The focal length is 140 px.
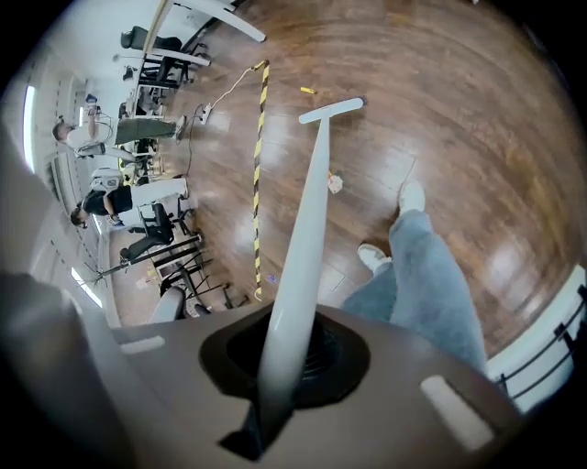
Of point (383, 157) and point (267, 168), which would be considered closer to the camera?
point (383, 157)

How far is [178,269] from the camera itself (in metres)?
1.477

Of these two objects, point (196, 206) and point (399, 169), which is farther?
point (196, 206)

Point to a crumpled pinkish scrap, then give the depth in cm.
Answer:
[335,184], 62.9 cm

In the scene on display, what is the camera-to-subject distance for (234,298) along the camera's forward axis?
174.3 cm

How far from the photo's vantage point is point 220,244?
4.815 ft

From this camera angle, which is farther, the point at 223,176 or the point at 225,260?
the point at 225,260

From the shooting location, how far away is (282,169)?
0.761 metres

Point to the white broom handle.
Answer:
[307,212]

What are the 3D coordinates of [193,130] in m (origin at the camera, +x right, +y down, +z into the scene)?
(-1.172, -1.212, 1.224)

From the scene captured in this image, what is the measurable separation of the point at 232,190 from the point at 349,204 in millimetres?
914

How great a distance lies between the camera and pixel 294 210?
0.800 meters

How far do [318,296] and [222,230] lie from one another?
3.654 feet

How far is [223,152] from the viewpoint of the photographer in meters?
1.010

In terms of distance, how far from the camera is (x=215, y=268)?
1.806 metres

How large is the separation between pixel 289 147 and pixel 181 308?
804 millimetres

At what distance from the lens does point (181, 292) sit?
0.510ft

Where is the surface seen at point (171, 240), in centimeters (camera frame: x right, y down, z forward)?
(-173.0, 12.9, 164.4)

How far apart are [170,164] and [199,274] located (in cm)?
224.8
